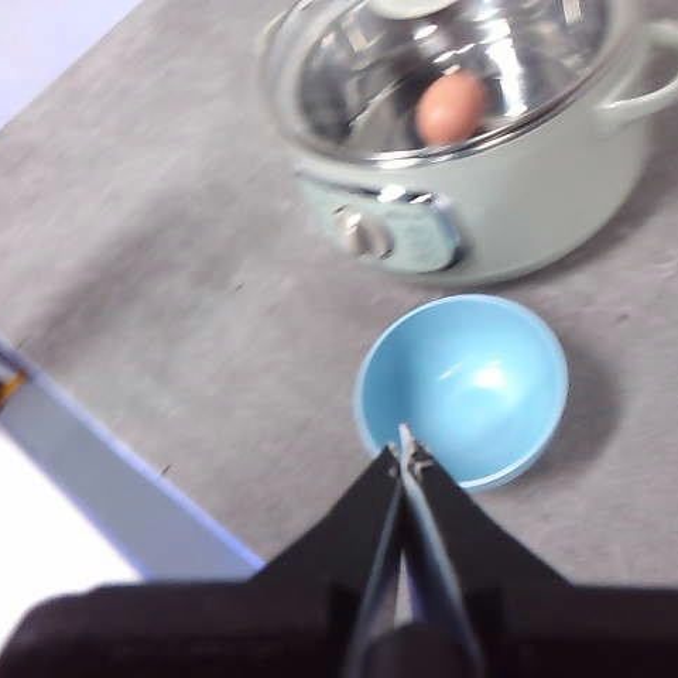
Input: Where's the brown egg relative to you, gripper frame, all three ways? [centimeters] A rough figure will do. Tell me briefly.
Output: Estimate: 3 centimeters right, 6 centimeters up and 35 centimeters forward.
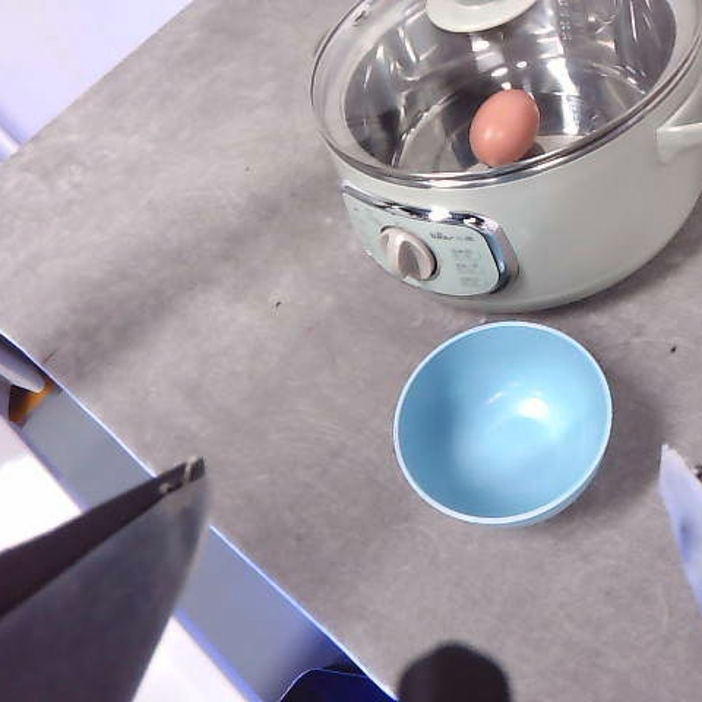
Input: Where's the brown egg relative to you, gripper frame, all three ways? [centimeters] A rough figure will do. Tell me briefly.
Output: Estimate: 4 centimeters right, 5 centimeters up and 35 centimeters forward.
